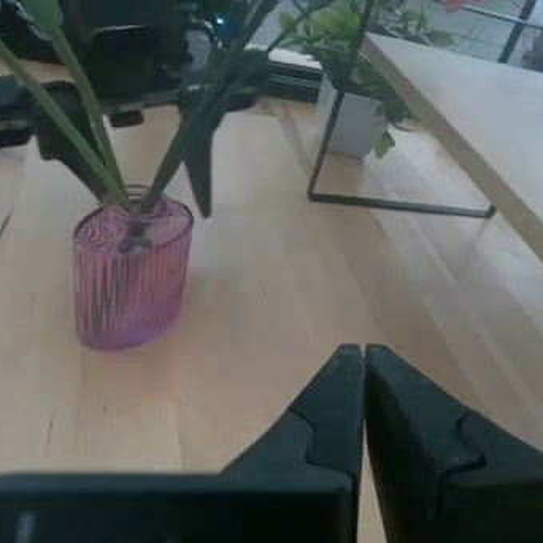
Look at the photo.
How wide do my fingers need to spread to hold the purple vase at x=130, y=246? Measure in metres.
0.058 m

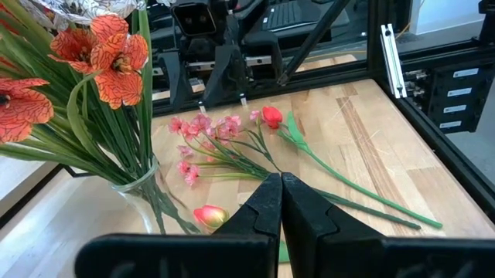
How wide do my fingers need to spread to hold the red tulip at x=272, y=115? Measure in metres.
0.037 m

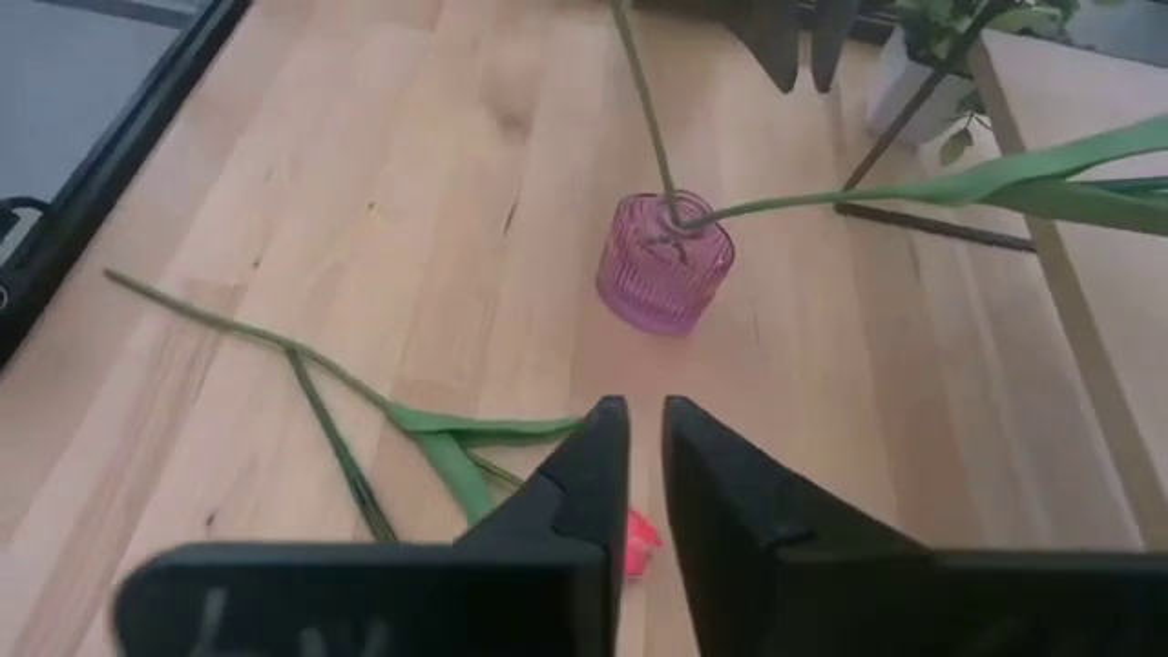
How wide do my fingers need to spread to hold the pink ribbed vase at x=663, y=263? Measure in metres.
0.065 m

